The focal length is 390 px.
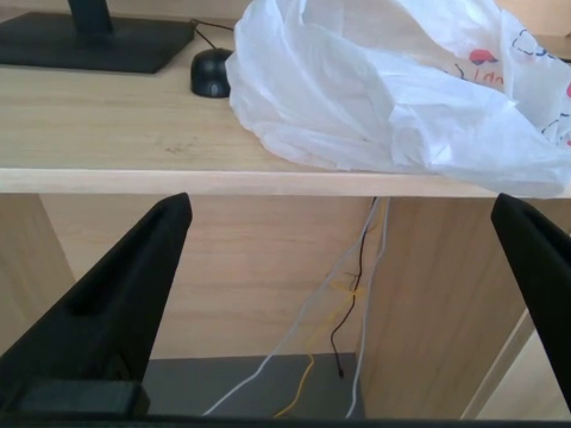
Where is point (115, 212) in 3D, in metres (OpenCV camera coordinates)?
(-0.360, -0.003, 0.844)

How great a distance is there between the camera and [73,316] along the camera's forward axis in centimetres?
8.0

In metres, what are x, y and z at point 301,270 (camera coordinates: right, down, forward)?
(0.039, 0.142, 0.957)

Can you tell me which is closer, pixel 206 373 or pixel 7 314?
pixel 7 314

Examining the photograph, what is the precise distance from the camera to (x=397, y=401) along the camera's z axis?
771 mm

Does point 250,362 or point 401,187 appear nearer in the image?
point 401,187

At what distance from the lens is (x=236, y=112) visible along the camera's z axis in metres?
0.330

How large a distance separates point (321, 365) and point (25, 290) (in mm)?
753

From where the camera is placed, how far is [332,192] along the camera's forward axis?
26.9cm

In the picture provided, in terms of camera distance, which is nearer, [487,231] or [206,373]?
[487,231]

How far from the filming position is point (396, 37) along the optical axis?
1.405ft

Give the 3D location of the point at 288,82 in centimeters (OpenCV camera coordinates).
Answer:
(0.2, -8.9, 26.5)

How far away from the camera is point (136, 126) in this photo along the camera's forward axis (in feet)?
1.053

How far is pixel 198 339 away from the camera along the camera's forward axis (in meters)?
1.123

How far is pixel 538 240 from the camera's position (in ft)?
0.328

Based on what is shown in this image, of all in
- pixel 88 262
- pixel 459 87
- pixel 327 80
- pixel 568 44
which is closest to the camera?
pixel 459 87

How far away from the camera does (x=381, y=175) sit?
0.262m

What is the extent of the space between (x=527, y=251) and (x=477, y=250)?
1.340 ft

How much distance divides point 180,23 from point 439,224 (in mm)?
477

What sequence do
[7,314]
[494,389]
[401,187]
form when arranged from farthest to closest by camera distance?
[7,314] → [494,389] → [401,187]

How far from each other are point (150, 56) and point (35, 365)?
0.438m

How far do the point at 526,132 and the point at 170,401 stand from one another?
1.127 meters

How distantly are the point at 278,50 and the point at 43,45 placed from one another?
0.338 metres
